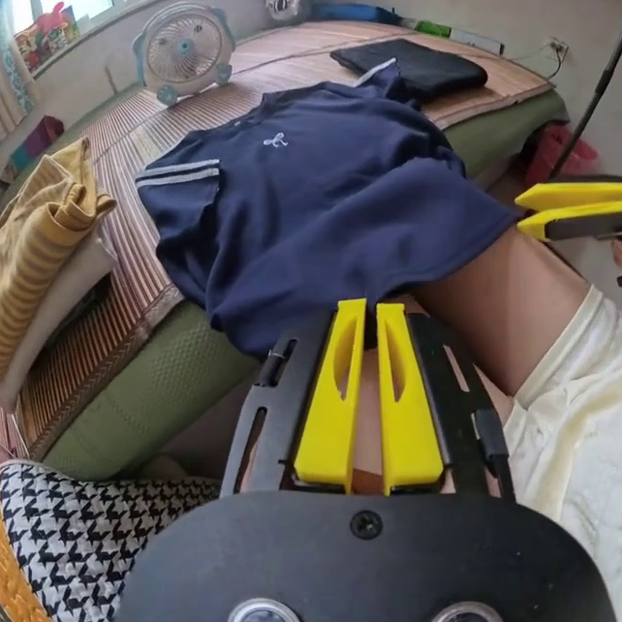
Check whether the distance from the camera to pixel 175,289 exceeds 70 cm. No.
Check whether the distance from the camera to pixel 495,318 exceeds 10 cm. Yes.
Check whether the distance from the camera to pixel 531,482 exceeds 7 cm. Yes.
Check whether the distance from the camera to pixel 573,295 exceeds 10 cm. Yes.
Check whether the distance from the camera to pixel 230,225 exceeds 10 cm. Yes.
